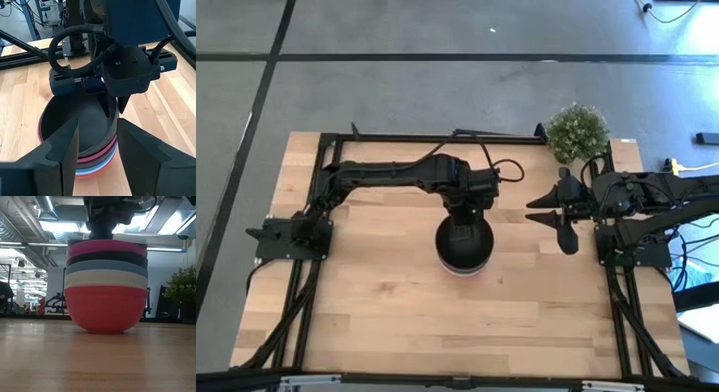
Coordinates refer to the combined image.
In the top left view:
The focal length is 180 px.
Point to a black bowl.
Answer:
(81, 122)

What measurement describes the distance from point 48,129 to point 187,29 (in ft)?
9.243

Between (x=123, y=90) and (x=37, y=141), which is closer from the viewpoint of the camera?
(x=123, y=90)

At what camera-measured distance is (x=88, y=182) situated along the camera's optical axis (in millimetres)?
382

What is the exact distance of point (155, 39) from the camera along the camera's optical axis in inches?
6.07

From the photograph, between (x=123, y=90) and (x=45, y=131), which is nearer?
(x=123, y=90)

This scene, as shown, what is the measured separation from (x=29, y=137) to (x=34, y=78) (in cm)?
25.7

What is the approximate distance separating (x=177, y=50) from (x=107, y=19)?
0.623 metres

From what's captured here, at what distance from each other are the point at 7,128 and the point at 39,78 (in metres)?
0.222

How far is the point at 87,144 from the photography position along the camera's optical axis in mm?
322

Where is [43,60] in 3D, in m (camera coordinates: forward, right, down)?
(0.705, -0.227, -0.156)

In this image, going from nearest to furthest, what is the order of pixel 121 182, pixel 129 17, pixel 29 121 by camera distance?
pixel 129 17 < pixel 121 182 < pixel 29 121

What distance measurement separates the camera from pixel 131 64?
0.652 feet

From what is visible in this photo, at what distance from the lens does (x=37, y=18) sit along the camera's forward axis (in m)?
2.842

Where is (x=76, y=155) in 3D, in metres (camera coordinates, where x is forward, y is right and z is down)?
(0.089, -0.011, 0.030)

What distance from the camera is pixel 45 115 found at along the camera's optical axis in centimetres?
32.4

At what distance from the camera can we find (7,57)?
716 millimetres

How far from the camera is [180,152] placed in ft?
0.219
